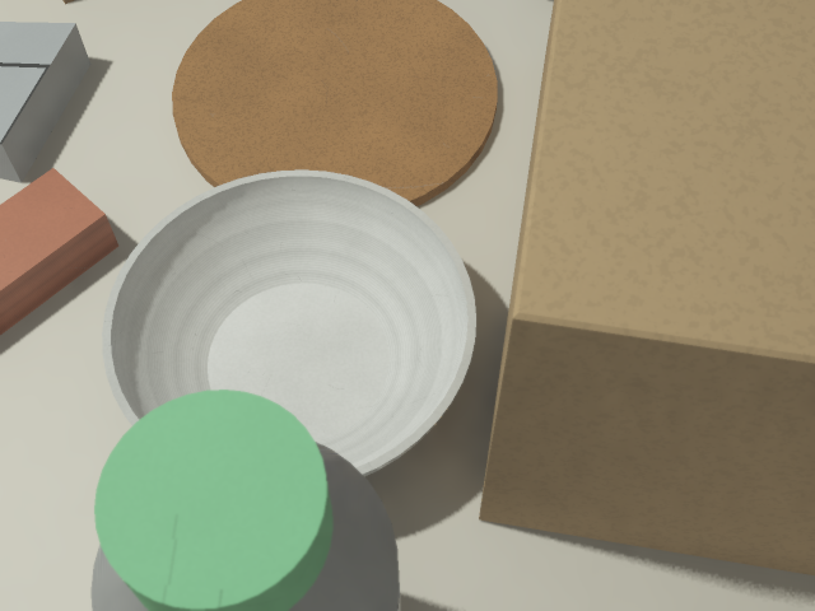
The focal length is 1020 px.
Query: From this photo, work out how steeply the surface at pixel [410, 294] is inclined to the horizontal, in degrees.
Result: 42
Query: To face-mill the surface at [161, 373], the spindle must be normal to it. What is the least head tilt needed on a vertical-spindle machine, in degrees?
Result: 43
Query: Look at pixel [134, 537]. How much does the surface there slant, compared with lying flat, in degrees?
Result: 0
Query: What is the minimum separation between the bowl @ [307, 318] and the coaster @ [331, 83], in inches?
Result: 0.4
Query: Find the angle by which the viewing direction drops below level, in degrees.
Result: 58
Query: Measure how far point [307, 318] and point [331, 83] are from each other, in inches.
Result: 3.3
